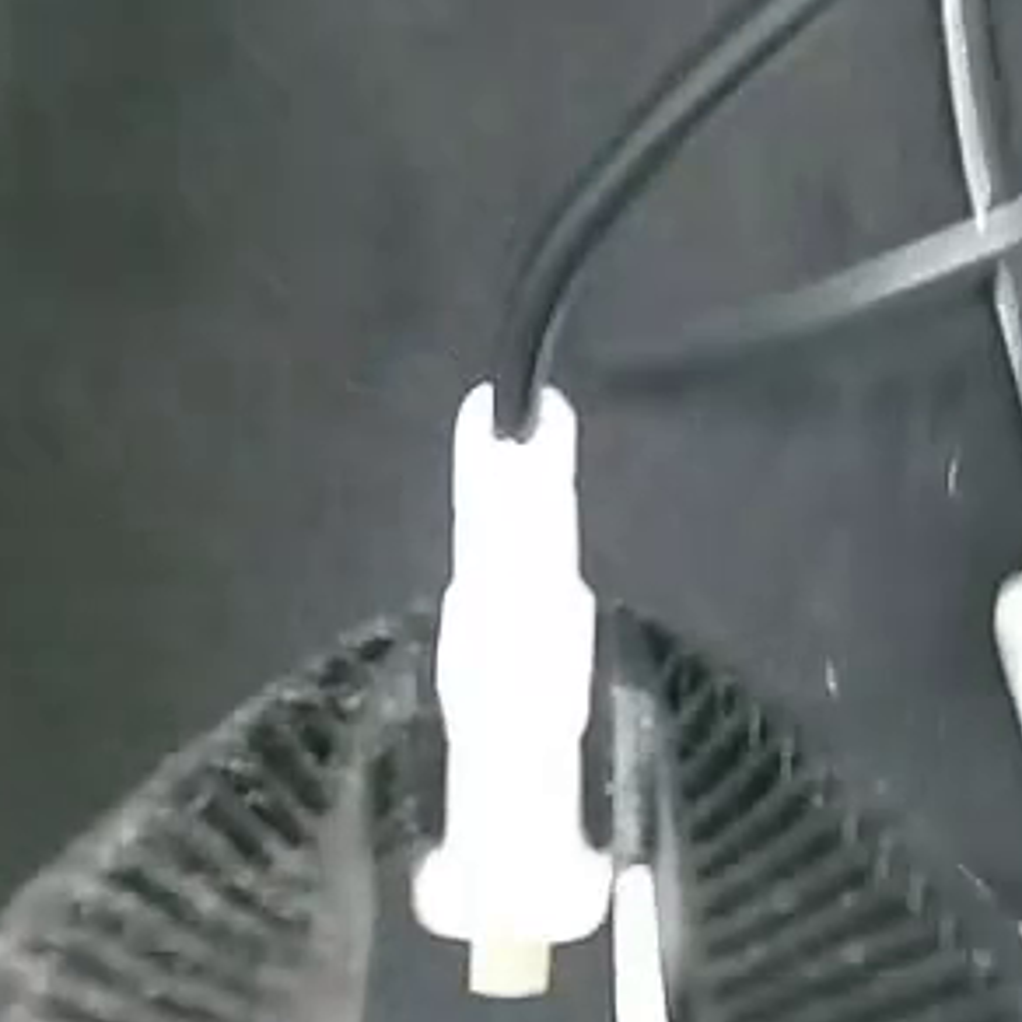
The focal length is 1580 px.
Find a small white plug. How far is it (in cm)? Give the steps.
Location: (512, 883)
Edges: (511, 442), (511, 995)
Size in the image = 995 − 442 = 553 px
Physical size ≈ 4.5 cm
Depth = focal length × physical size ÷ size in the image = 1580 × 4.5 ÷ 553 = 12.9 cm
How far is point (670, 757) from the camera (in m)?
0.11
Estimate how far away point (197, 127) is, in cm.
19.6
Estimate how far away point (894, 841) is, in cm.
10.2
